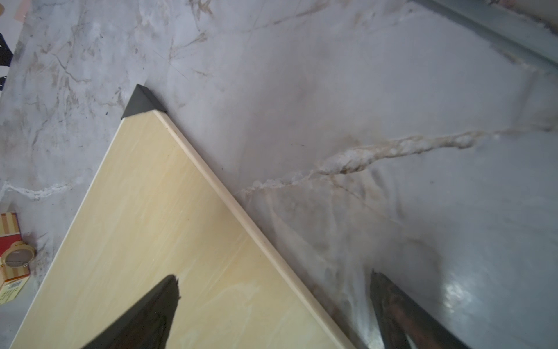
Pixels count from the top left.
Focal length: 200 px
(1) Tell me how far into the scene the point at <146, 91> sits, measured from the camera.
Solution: 16 centimeters.
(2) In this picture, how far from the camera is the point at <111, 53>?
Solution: About 19 centimeters from the camera.
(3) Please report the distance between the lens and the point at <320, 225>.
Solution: 11 centimeters.
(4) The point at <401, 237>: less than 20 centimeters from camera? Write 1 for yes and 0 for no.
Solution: 1
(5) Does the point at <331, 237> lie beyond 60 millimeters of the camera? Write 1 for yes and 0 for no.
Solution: 1
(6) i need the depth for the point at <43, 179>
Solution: That's 24 centimeters.
